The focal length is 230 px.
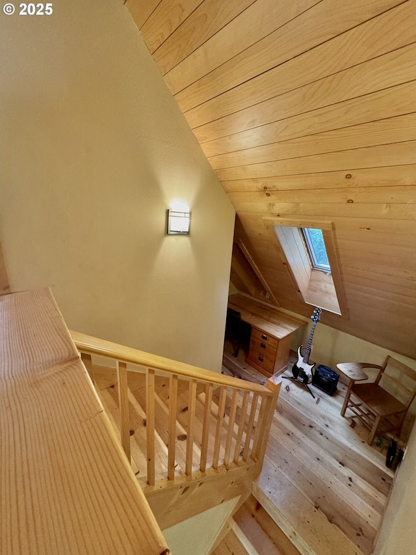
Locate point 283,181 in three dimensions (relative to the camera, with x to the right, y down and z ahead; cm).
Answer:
(57, -72, 175)

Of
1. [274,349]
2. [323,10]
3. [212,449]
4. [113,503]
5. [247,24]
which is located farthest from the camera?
[274,349]

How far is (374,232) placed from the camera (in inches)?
63.9

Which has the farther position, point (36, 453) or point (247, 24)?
point (247, 24)

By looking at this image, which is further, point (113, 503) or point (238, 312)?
point (238, 312)

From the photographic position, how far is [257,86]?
1.20 metres

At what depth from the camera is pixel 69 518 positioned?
261mm

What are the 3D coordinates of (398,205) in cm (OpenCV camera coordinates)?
(114, -43, 138)

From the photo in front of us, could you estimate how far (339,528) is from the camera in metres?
1.73

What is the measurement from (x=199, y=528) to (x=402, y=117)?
101 inches

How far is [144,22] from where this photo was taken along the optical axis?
133 cm

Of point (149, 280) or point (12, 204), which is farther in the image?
point (149, 280)

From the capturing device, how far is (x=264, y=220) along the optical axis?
2.33 m

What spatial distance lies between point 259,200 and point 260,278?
1602mm

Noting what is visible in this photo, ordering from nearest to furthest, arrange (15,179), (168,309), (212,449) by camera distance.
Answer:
(15,179) < (212,449) < (168,309)

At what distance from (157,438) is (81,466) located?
4.51ft

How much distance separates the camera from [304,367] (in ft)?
10.4

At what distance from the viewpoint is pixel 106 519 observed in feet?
0.88

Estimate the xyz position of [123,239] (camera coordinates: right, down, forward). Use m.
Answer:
(-0.62, -0.28, 1.70)

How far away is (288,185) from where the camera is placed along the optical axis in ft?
5.75

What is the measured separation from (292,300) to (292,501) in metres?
2.21

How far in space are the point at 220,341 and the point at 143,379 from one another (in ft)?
3.35

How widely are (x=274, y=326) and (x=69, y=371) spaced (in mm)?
3236
